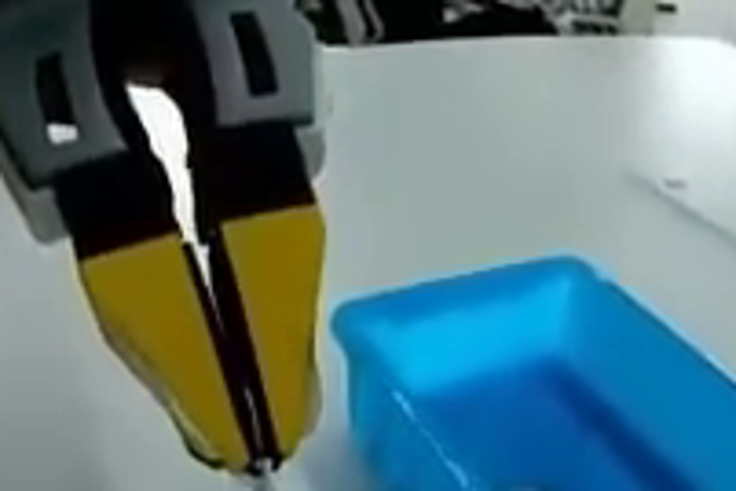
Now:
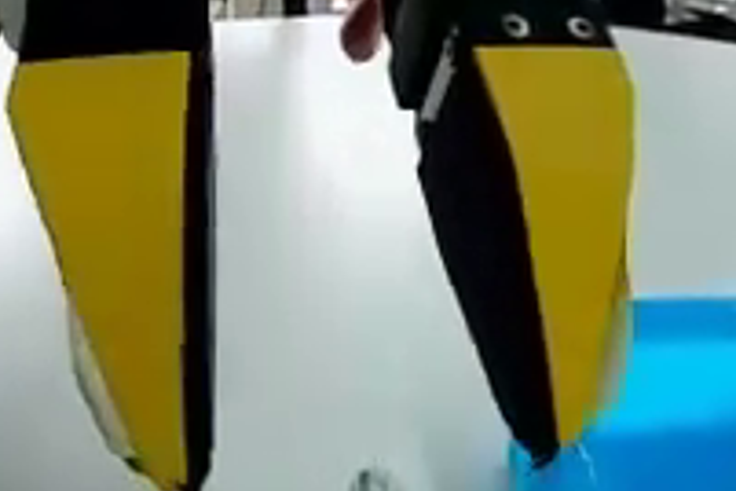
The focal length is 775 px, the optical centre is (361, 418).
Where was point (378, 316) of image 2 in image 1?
hidden
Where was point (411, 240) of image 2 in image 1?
hidden
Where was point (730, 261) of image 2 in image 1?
[514, 236]
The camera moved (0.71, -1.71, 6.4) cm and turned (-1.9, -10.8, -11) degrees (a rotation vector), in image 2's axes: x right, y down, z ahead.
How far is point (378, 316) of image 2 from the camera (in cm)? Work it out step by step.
Same point in image 1: hidden, so can't triangulate
Depth by eye ≈ 31.5 cm
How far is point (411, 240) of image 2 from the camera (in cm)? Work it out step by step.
Same point in image 1: hidden, so can't triangulate
Depth by eye ≈ 36.4 cm
